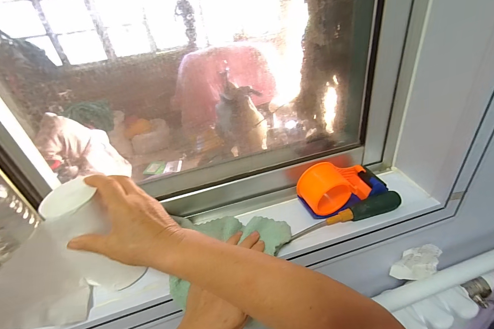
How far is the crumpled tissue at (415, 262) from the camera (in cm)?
49.1
